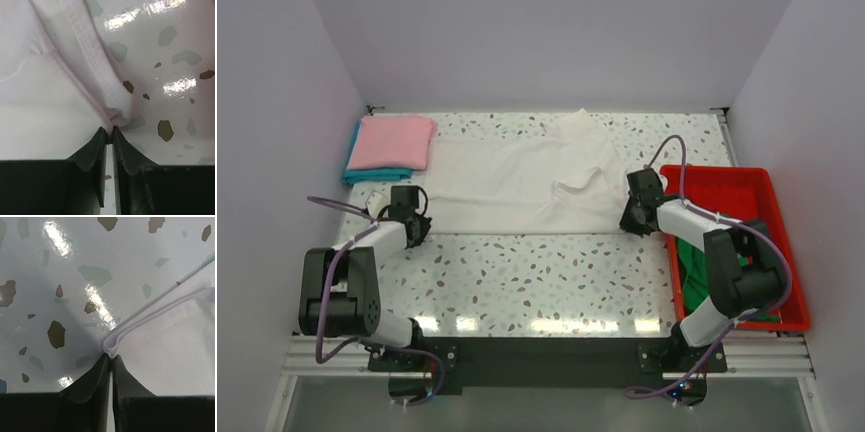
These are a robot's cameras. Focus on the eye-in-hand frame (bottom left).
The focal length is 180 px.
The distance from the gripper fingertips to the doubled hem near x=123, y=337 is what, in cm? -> 2.0 cm.
